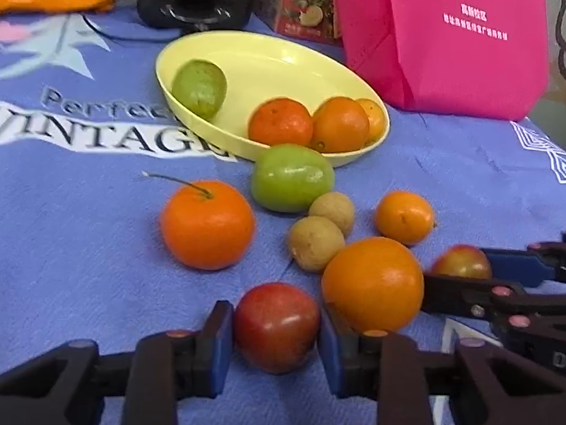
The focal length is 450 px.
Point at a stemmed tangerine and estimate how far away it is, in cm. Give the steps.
Location: (207, 223)
Edge pixels: (159, 219), (253, 230)
Apparent size = sqrt((253 - 159)^2 + (230 - 219)^2) = 95 px
Physical size ≈ 4.2 cm
Distance = focal length * physical size / apparent size = 450 * 4.2 / 95 = 19.9 cm
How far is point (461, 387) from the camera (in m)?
0.086
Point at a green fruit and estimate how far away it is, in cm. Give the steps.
Location: (291, 177)
Edge pixels: (252, 173), (334, 185)
Apparent size = sqrt((334 - 252)^2 + (185 - 173)^2) = 83 px
Physical size ≈ 4.4 cm
Distance = focal length * physical size / apparent size = 450 * 4.4 / 83 = 23.9 cm
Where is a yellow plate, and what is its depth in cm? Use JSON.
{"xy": [307, 62], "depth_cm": 39.9}
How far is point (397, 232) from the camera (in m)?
0.239
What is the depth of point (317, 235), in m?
0.203
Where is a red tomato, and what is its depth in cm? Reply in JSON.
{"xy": [276, 334], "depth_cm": 13.9}
